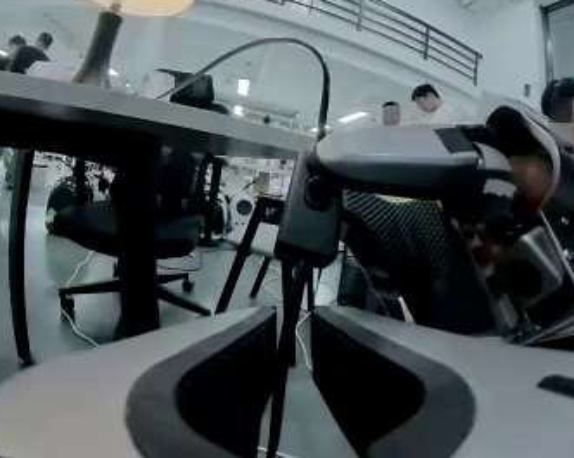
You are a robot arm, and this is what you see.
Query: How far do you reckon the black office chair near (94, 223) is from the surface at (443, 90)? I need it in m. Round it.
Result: 4.7
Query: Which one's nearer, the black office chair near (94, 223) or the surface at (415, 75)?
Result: black office chair near (94, 223)
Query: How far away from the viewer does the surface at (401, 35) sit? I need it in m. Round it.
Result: 3.1
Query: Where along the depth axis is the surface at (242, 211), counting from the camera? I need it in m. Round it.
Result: 2.7
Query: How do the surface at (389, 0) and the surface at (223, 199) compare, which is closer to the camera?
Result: surface at (223, 199)
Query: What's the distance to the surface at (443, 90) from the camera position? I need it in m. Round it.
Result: 3.4
